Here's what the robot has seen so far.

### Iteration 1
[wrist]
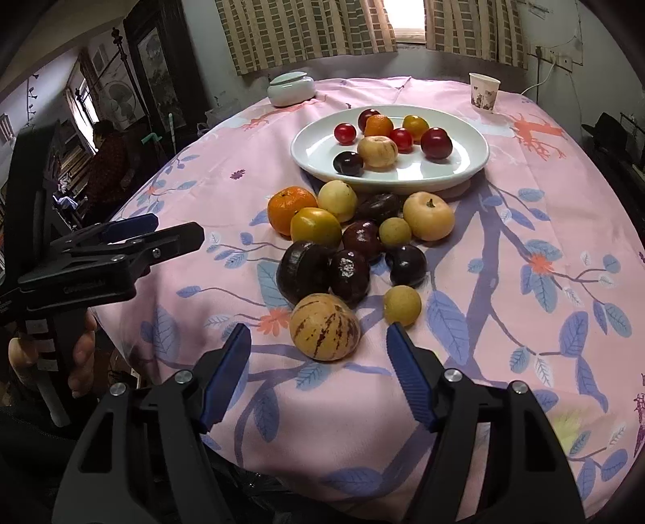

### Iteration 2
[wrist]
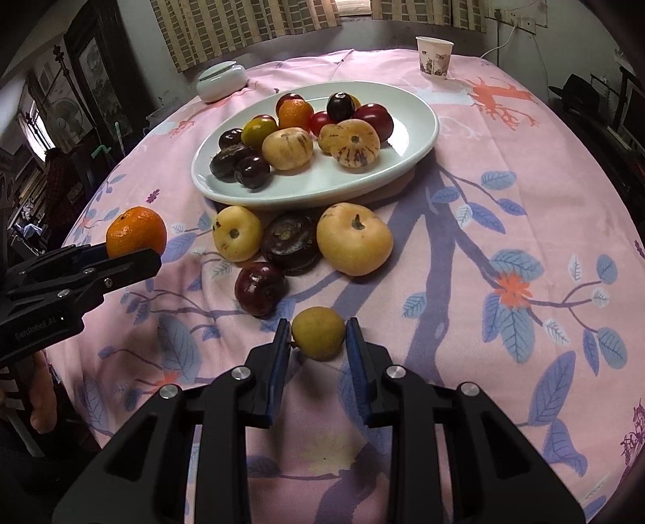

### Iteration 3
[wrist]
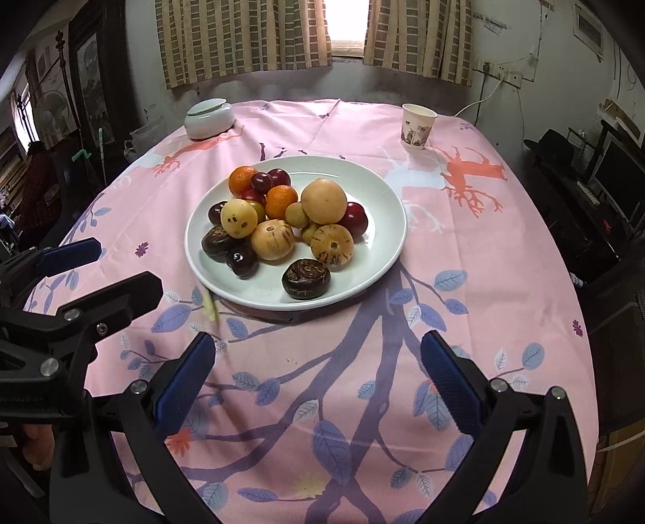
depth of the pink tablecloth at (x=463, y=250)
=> 267mm, roughly.
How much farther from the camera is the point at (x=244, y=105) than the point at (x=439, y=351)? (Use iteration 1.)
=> The point at (x=244, y=105) is farther by 1237mm.
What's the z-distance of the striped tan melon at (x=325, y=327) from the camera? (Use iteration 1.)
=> Approximately 126mm.
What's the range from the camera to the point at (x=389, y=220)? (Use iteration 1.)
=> 189mm from the camera.
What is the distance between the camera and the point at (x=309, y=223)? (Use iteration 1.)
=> Somewhere near 184mm.
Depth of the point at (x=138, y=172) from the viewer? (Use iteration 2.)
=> It's about 347mm away.
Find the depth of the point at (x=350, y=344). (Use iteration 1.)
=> The point at (x=350, y=344) sits about 131mm away.
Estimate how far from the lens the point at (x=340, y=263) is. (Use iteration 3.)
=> That's 240mm.
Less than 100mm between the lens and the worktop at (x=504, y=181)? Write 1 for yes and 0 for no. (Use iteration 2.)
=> 0
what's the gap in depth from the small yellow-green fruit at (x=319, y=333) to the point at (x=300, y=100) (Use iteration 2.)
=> 111mm, approximately.
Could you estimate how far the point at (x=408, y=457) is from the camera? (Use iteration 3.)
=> Looks like 139mm.
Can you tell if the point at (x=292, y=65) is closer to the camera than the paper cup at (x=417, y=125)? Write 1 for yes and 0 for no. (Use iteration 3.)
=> 0
